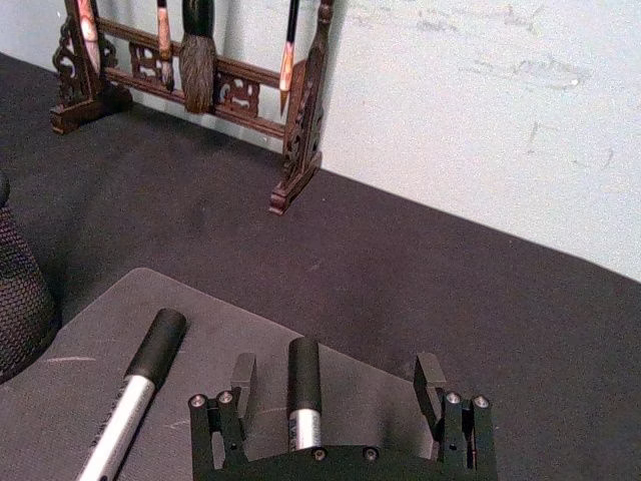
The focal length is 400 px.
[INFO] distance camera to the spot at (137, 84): 39.5 cm
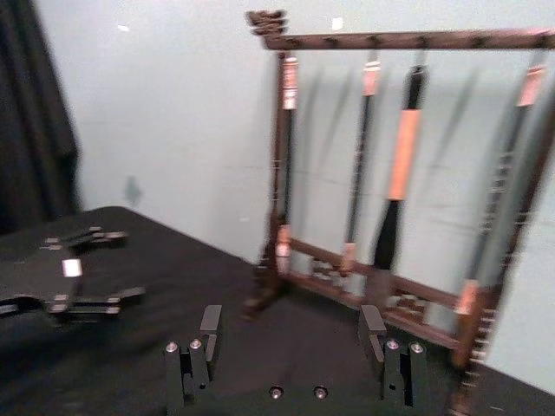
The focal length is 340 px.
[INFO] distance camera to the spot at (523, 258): 33.4 cm
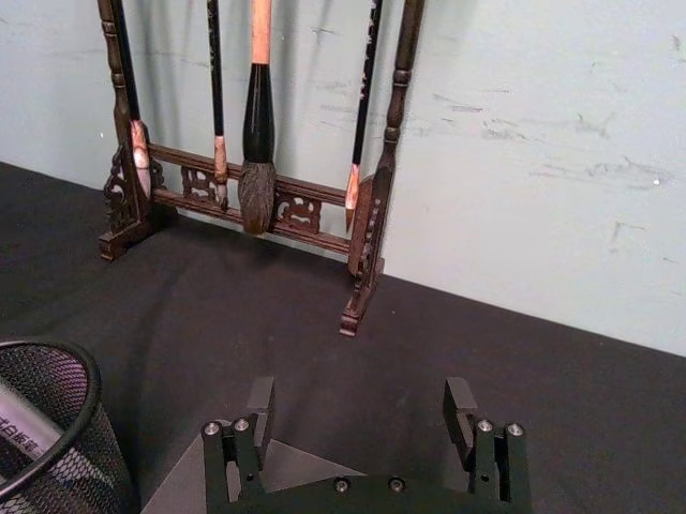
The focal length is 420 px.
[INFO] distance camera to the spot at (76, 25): 43.5 cm
